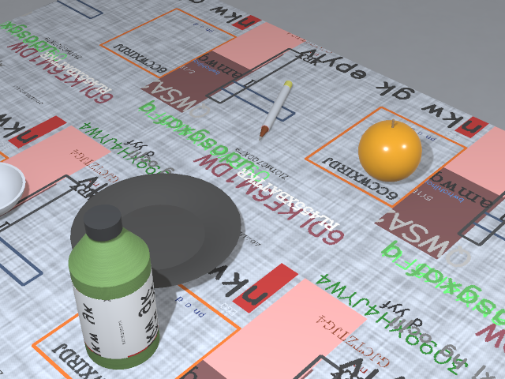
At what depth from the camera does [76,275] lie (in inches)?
27.57

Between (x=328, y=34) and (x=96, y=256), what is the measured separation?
2357 millimetres

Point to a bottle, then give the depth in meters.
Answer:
(114, 291), 0.697 meters

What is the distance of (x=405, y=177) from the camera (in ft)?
3.065

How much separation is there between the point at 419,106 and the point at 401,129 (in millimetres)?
156

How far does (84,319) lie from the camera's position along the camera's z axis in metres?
0.731

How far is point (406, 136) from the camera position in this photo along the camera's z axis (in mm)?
918

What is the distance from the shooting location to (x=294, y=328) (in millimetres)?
793

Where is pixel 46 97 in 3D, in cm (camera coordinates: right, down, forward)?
(-26.3, -11.7, 109.3)

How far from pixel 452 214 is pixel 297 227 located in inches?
6.53

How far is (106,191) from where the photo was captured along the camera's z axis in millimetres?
923

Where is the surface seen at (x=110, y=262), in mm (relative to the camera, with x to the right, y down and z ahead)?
(-115, 59, 691)

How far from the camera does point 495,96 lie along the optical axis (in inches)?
103.85

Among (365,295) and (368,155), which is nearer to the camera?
(365,295)

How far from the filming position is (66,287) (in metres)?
0.837

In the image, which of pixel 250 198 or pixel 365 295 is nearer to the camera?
pixel 365 295

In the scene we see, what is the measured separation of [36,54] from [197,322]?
21.30 inches

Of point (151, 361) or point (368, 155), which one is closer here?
point (151, 361)
